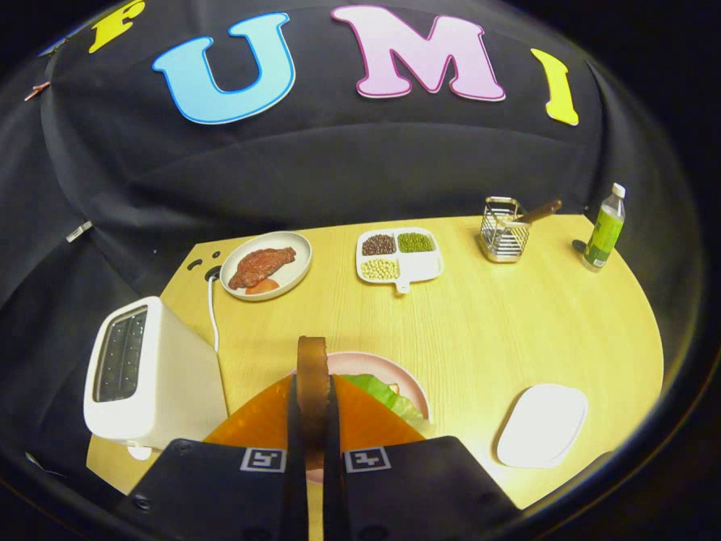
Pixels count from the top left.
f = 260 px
**The spot at (x=478, y=160) nearer to the lens than the spot at (x=159, y=254)?
(A) Yes
(B) No**
A

**Say which is nearer to the lens: the spot at (x=372, y=372) or the spot at (x=182, y=267).
(A) the spot at (x=372, y=372)
(B) the spot at (x=182, y=267)**
A

**please estimate depth for the spot at (x=142, y=162)
(A) 18.1 in
(B) 46.9 in
(C) 11.3 in
(D) 29.2 in**
A

**Work out how far the spot at (x=446, y=169) is from the camera's viewpoint.
(A) 100.6 in
(B) 46.2 in
(C) 21.2 in**
C

**i need the depth for the spot at (x=266, y=152)
(A) 67.2 in
(B) 19.7 in
(C) 10.6 in
(D) 36.3 in**
B

**Estimate the true distance between the spot at (x=372, y=372) and the spot at (x=446, y=169).
(A) 19.5 in
(B) 12.8 in
(C) 29.9 in
(D) 8.3 in**
A

